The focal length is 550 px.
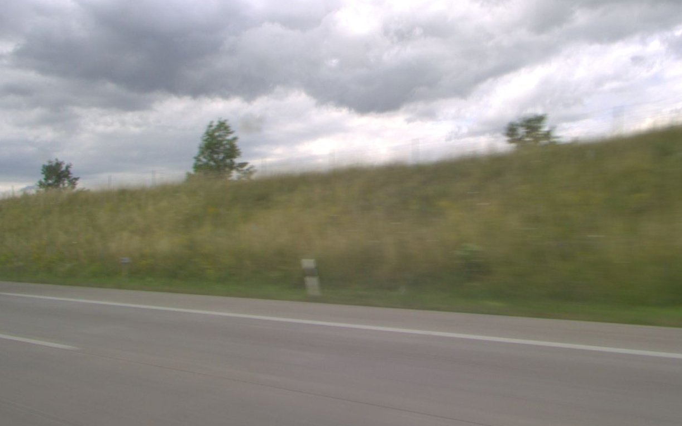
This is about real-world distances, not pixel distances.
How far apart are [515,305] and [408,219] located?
7.85 meters

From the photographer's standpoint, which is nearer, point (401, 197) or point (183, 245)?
point (401, 197)

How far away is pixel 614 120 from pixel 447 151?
7356 mm

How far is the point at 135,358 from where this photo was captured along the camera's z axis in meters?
7.39

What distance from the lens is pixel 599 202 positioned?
17.4 meters

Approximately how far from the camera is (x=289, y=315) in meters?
11.6

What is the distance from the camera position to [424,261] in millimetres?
17357

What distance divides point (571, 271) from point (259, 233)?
1383 centimetres

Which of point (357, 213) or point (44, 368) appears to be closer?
point (44, 368)

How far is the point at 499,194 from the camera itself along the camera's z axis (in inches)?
824

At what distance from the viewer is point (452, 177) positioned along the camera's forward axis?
23.5 meters

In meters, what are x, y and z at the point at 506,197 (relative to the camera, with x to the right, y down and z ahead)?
(6.25, -0.55, 20.27)

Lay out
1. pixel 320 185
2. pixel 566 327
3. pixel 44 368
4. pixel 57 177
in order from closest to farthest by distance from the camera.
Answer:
1. pixel 44 368
2. pixel 566 327
3. pixel 320 185
4. pixel 57 177

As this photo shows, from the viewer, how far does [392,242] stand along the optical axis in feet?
59.7

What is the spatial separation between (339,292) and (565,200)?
327 inches

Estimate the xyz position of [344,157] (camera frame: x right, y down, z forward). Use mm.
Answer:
(218, -2824, 29427)

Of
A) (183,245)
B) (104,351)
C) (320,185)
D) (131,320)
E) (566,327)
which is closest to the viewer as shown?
(104,351)

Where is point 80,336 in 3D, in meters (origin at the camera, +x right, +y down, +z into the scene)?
(-4.21, 1.94, 9.22)

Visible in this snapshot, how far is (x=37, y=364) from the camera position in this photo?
708 centimetres

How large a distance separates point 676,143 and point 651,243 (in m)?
8.17

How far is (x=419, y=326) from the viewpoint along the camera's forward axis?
9.82 meters

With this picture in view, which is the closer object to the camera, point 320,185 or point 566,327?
point 566,327

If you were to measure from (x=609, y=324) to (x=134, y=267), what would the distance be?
832 inches
